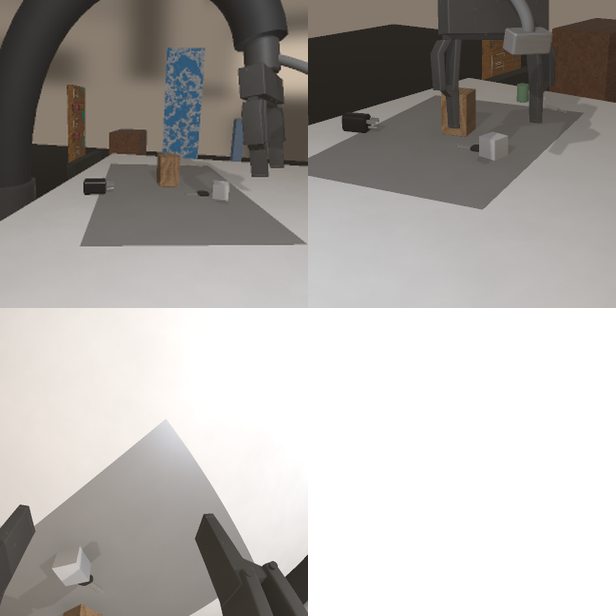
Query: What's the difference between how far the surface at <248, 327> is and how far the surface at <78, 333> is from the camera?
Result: The surface at <248, 327> is more remote from the camera than the surface at <78, 333> by 3.9 centimeters.
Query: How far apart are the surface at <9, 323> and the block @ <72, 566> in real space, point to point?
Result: The distance separating the surface at <9, 323> and the block @ <72, 566> is roughly 25.8 centimeters.
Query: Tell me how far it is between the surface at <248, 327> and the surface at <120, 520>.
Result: The distance separating the surface at <248, 327> and the surface at <120, 520> is roughly 27.2 centimeters.
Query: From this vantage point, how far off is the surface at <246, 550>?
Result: The surface at <246, 550> has a depth from the camera of 24.1 centimeters.
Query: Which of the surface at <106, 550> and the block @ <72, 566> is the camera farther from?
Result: Of the surface at <106, 550> and the block @ <72, 566>, the one sitting further away is the surface at <106, 550>.
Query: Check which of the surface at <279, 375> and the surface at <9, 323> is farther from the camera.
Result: Of the two, the surface at <279, 375> and the surface at <9, 323>, the farther is the surface at <279, 375>.
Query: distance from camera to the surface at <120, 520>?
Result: The range from the camera to the surface at <120, 520> is 18.4 centimeters.
